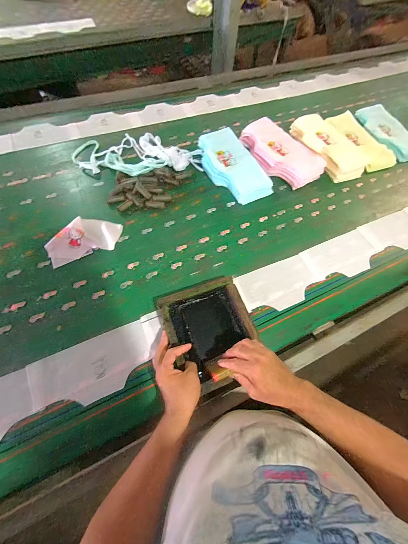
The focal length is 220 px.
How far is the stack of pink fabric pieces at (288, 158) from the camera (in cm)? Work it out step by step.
Edges: (245, 127), (316, 180)
Actual span ≈ 34.2 cm
Span in pixels = sqrt((316 - 245)^2 + (180 - 127)^2) = 89 px
Depth = focal length * actual span / span in pixels = 220 * 34.2 / 89 = 84.5 cm
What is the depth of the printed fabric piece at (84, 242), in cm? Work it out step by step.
Edges: (45, 249), (121, 225)
Actual span ≈ 24.3 cm
Span in pixels = sqrt((121 - 45)^2 + (249 - 225)^2) = 80 px
Depth = focal length * actual span / span in pixels = 220 * 24.3 / 80 = 66.8 cm
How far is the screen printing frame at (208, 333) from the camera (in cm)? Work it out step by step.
Edges: (193, 285), (228, 384)
Actual span ≈ 26.4 cm
Span in pixels = sqrt((228 - 193)^2 + (384 - 285)^2) = 105 px
Depth = focal length * actual span / span in pixels = 220 * 26.4 / 105 = 55.3 cm
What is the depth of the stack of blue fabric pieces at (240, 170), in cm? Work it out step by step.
Edges: (205, 133), (257, 200)
Actual span ≈ 31.1 cm
Span in pixels = sqrt((257 - 205)^2 + (200 - 133)^2) = 85 px
Depth = focal length * actual span / span in pixels = 220 * 31.1 / 85 = 80.5 cm
